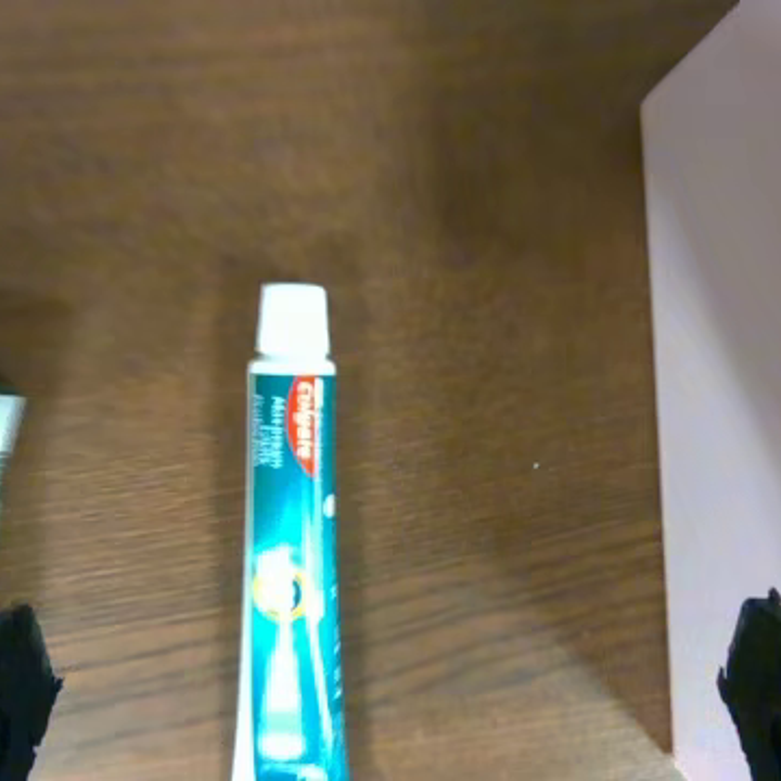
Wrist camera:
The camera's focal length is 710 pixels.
Prompt: Quick check: is the white cap at 293,322 more than 5 cm off the gripper's aim line?
Response: No

Prompt: in the photo, does the toothpaste tube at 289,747 have to go down or up to get to the white cap at 293,322?
Response: Up

Prompt: Will the fingertips go beyond the toothpaste tube if the gripper is pushed forward 3 cm?
Response: No

